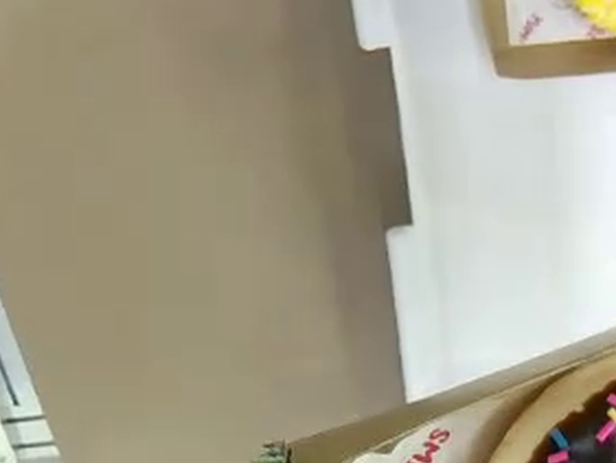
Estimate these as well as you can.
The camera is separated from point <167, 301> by 47.4cm.
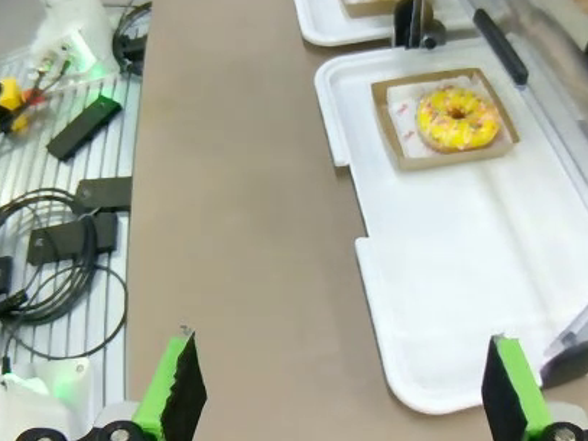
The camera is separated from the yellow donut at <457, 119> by 57.3cm.
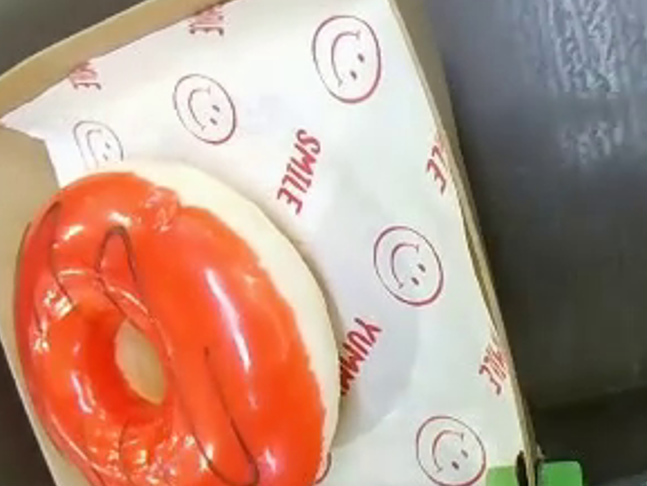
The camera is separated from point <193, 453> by 16.6cm.
